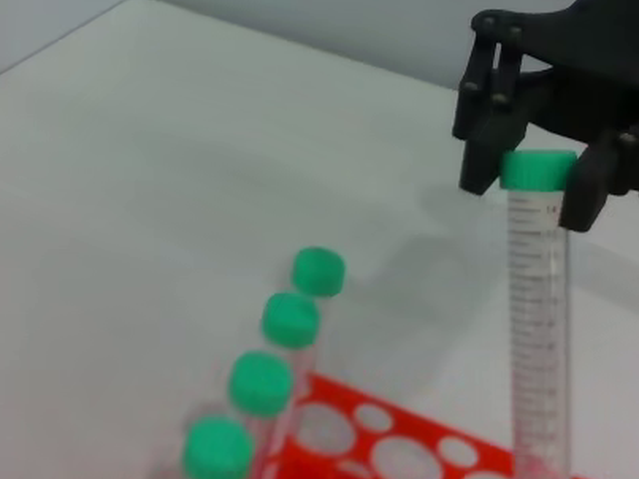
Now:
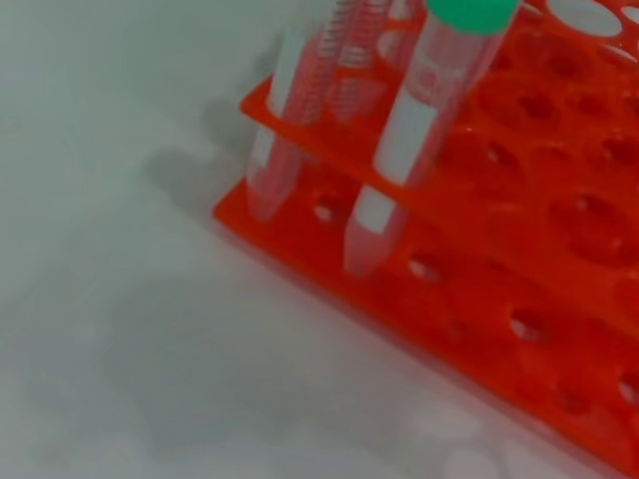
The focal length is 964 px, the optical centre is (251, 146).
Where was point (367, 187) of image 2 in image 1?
out of view
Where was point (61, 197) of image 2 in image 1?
out of view
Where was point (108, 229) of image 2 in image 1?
out of view
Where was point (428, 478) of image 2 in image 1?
out of view
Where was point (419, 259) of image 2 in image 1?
out of view
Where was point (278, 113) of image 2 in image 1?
out of view
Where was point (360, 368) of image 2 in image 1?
out of view
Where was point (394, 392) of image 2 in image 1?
out of view
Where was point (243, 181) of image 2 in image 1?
out of view
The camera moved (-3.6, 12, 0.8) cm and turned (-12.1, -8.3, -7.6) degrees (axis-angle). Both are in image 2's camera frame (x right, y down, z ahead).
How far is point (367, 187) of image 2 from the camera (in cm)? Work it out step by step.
Same point in image 1: out of view, so can't triangulate
Depth ≈ 27.2 cm
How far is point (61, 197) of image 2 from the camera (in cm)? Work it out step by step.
Same point in image 1: out of view, so can't triangulate
Depth ≈ 30.4 cm
